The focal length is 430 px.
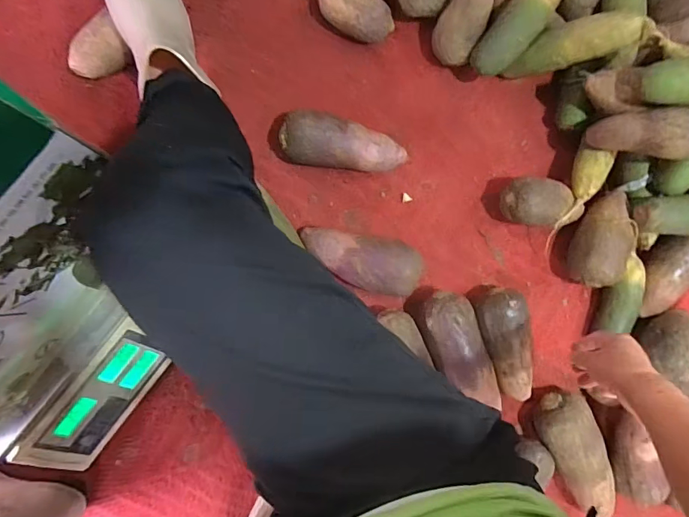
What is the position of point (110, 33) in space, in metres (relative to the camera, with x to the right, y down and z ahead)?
(-0.318, -0.308, 0.606)

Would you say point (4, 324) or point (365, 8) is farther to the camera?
point (365, 8)

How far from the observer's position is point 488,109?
27.09 inches

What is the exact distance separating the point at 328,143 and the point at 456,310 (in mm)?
294

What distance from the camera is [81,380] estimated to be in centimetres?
55.9

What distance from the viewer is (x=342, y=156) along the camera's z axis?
626 millimetres

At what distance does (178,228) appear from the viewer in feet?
0.871

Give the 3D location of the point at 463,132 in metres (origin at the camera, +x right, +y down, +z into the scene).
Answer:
(0.192, -0.203, 0.684)

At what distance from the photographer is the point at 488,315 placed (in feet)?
1.984

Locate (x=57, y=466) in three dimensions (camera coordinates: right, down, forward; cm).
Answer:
(-37.6, 27.4, 58.6)

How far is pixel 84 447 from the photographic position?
597 mm

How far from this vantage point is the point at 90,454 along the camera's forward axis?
24.03 inches

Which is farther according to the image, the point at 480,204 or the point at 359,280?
the point at 480,204

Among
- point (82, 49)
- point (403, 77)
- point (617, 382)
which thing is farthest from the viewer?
point (403, 77)

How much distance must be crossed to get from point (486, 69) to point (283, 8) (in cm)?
32.8

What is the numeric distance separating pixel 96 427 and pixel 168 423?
9.0 centimetres

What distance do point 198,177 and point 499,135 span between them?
1.854 feet

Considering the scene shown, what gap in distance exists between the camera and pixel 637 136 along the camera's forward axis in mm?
573

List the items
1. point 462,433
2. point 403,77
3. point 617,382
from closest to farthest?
point 462,433
point 617,382
point 403,77

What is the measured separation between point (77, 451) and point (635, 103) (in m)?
0.899

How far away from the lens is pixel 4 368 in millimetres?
437

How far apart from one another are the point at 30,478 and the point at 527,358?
696mm

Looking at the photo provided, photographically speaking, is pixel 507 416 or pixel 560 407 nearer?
pixel 560 407
